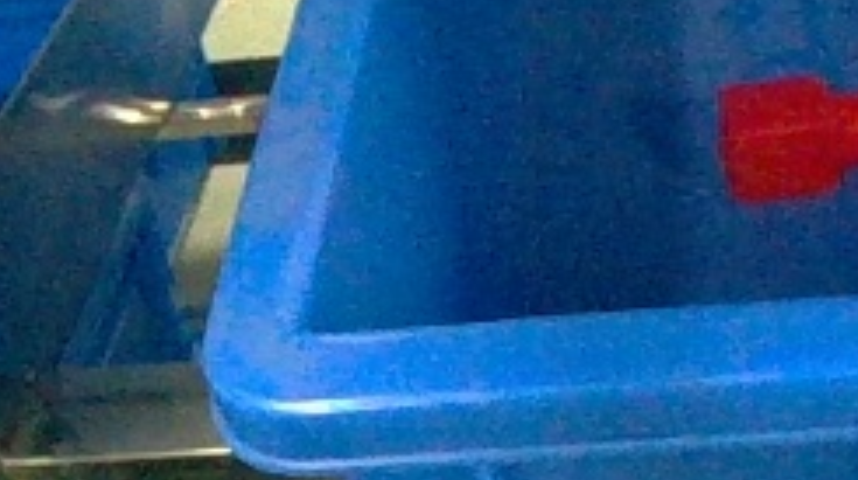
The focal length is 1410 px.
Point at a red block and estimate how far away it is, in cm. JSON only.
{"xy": [800, 131], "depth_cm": 50.3}
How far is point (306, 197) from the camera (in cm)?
26.0
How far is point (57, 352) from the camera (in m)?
0.504
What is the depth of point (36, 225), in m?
0.514
